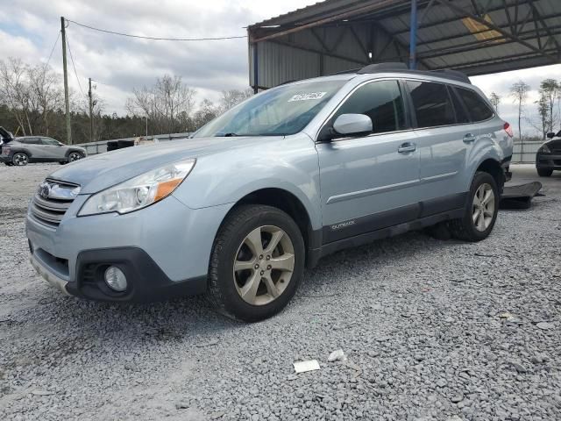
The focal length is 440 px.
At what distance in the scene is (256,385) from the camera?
2135mm

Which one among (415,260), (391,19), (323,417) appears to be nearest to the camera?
(323,417)

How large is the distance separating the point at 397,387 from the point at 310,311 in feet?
3.20

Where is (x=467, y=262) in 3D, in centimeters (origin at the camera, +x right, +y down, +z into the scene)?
(166, 46, 387)

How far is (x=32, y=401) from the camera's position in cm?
208

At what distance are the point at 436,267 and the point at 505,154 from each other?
6.69 feet

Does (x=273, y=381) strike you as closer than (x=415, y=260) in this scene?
Yes

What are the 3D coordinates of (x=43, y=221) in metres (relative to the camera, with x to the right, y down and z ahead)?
(-1.47, 0.07, 2.70)

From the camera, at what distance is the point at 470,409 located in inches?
74.2

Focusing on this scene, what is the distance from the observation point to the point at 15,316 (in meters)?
3.06

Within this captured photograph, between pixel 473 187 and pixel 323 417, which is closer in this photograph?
pixel 323 417

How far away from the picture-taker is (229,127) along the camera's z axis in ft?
12.3

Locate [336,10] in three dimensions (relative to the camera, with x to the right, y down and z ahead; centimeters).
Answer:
(166, -599, 1305)

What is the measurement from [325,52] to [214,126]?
15.0 metres

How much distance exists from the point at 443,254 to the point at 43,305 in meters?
3.47

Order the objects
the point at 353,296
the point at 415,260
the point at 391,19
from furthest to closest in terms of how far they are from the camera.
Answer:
the point at 391,19, the point at 415,260, the point at 353,296

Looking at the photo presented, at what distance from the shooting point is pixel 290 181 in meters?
2.87

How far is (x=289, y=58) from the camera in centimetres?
1633

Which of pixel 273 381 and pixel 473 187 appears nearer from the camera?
pixel 273 381

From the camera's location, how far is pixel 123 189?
7.86 feet

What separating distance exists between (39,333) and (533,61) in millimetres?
20837

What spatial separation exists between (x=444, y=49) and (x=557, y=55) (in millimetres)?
4195

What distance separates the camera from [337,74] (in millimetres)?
3811
